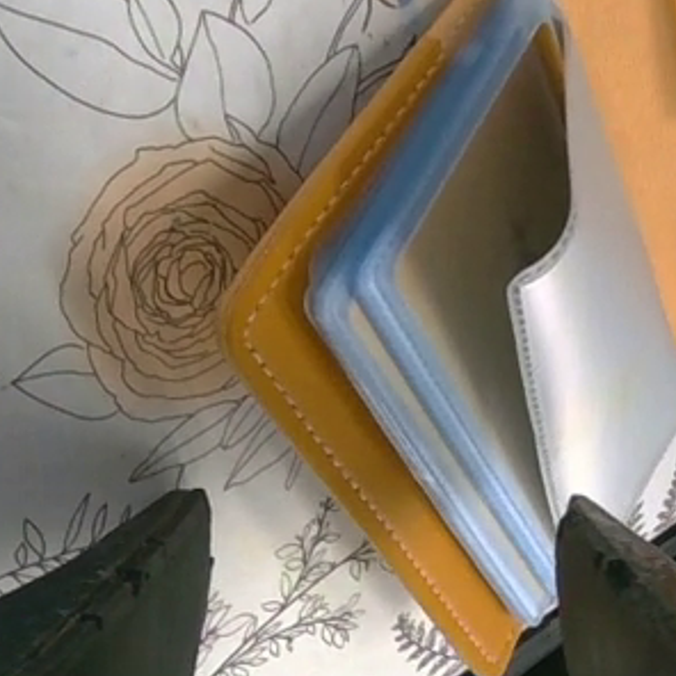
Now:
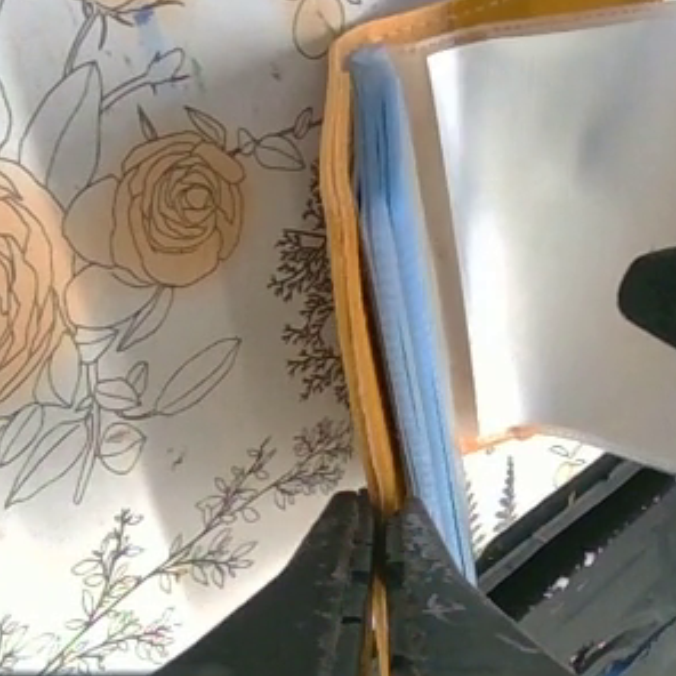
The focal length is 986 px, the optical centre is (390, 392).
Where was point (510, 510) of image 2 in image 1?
[671, 511]
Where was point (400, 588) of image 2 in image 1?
on the gripper
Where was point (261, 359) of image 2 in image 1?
hidden
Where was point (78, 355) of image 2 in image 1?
hidden
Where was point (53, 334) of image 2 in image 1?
hidden
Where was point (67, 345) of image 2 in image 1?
hidden
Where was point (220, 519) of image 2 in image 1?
hidden
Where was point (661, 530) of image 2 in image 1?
out of view
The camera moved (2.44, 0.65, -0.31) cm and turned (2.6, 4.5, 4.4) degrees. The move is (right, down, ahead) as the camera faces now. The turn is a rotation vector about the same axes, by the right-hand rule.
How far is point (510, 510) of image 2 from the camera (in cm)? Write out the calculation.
In image 1: (671, 511)
Lens distortion: small
With the camera's turn undone = (671, 511) rotated by (-2.6, -4.5, -4.4) degrees = (600, 535)
Parallax in x = 600 - 510 = 90 px
Pixels from centre = 600 - 390 = 210 px
Depth = (focal length * move right - pixels from centre * move ahead) / parallax = (986 * 2.44 - 210 * (-0.31)) / 90 = (2405.84 - (-65.1)) / 90 = 2470.94 / 90 = 27.5 cm
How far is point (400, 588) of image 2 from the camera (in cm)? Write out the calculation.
In image 1: it moves with the camera, so can't triangulate
Depth by eye ~ 10.4 cm
